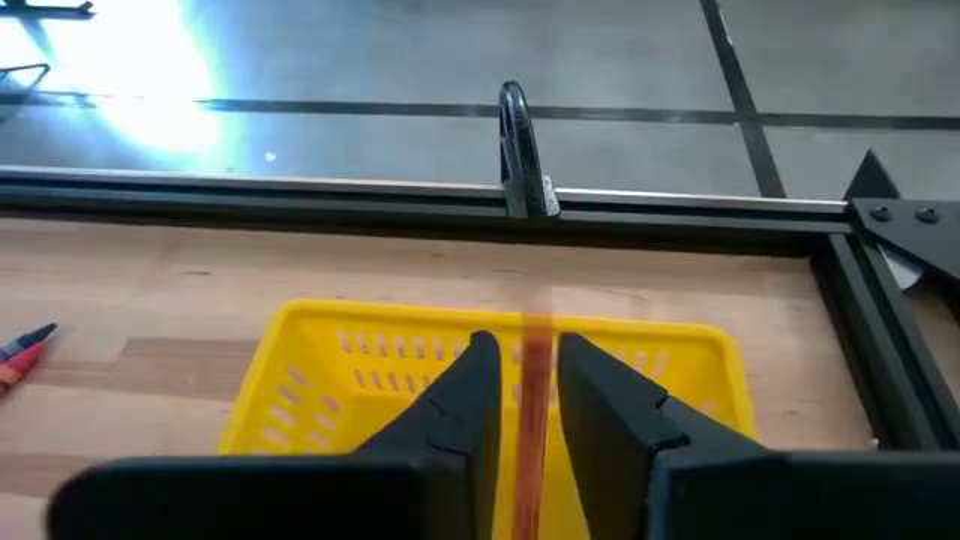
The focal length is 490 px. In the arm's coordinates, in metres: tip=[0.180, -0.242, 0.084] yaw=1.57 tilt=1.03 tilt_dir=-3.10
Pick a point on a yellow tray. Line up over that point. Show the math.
Yellow tray: at (348, 359)
Where the gripper would land: (537, 472)
Offset right in the image ≈ -0.069 m
Offset up in the image ≈ 0.035 m
Image right, in the arm's axes = (cos(yaw), sin(yaw)) = (cos(1.57), sin(1.57)) = (0.001, 1.000)
Image up, in the arm's axes = (-sin(yaw), cos(yaw)) = (-1.000, 0.001)
Move = offset right · image right + offset up · image up = -0.069 · (0.001, 1.000) + 0.035 · (-1.000, 0.001) = (-0.035, -0.069) m
New position = tip + move = (0.180, -0.242) + (-0.035, -0.069) = (0.145, -0.311) m
Distance to move = √((-0.035)² + (-0.069)²) = 0.077 m
Lined up to begin with (within 0.02 m)? 0.077 ≥ 0.02, so no
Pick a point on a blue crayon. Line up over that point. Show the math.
Blue crayon: at (32, 338)
Where the gripper would land: (537, 472)
Offset right in the image ≈ -0.231 m
Offset up in the image ≈ 0.061 m
Image right, in the arm's axes = (cos(yaw), sin(yaw)) = (cos(1.57), sin(1.57)) = (0.001, 1.000)
Image up, in the arm's axes = (-sin(yaw), cos(yaw)) = (-1.000, 0.001)
Move = offset right · image right + offset up · image up = -0.231 · (0.001, 1.000) + 0.061 · (-1.000, 0.001) = (-0.061, -0.231) m
New position = tip + move = (0.180, -0.242) + (-0.061, -0.231) = (0.119, -0.473) m
Distance to move = √((-0.061)² + (-0.231)²) = 0.239 m
Lined up to begin with (within 0.02 m)? 0.239 ≥ 0.02, so no
